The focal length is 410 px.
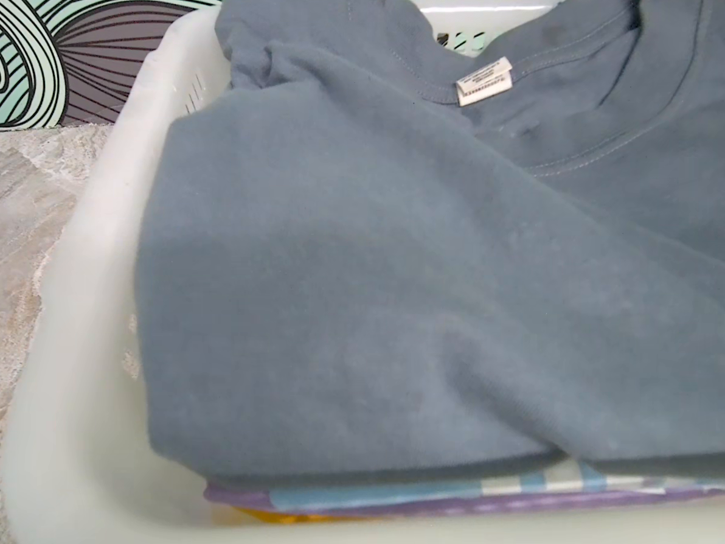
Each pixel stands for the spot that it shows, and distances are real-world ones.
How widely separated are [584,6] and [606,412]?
0.220 metres

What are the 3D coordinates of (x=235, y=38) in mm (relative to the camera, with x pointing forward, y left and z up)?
(183, 57, 96)

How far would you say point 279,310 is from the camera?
3.68 inches

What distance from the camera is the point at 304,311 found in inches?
3.69

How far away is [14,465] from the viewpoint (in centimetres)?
6.0

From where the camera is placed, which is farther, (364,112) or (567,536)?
(364,112)

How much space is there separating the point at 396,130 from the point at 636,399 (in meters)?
0.098

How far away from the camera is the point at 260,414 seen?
84 millimetres

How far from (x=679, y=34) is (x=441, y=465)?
0.240 metres

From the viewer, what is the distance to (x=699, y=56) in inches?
8.92

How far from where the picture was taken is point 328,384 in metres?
0.087

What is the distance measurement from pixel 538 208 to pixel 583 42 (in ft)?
0.516

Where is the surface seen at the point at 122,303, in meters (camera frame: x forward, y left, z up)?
(0.092, 0.059, -0.007)

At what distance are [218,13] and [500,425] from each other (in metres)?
0.228

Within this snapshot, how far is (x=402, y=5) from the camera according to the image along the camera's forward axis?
233 mm

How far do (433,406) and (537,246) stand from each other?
5.5 centimetres

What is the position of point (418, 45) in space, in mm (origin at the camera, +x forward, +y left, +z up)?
(239, -28, 113)

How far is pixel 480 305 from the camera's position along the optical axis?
0.101m

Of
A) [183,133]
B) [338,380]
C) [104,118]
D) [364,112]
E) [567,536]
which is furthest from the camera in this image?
[104,118]

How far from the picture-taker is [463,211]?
127 millimetres

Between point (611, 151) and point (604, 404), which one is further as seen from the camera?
point (611, 151)

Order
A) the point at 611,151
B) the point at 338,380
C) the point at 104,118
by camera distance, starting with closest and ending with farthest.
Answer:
the point at 338,380 < the point at 611,151 < the point at 104,118

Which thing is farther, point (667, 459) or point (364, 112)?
point (364, 112)
